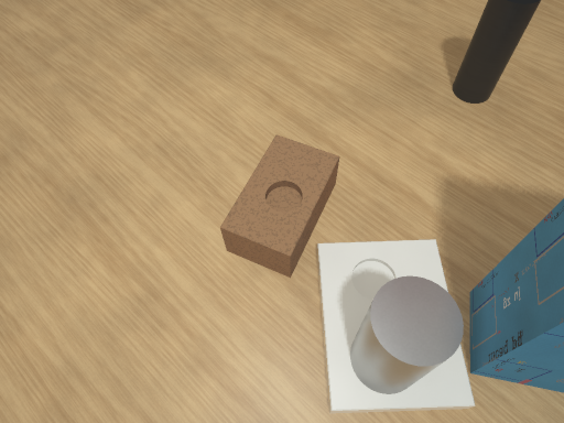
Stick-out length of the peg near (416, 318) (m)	0.06
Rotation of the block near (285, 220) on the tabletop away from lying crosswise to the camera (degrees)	65
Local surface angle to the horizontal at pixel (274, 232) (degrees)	0
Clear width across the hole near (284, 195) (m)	0.02
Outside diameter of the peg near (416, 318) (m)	0.03
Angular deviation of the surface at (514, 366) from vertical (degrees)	0
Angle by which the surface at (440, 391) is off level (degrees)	0
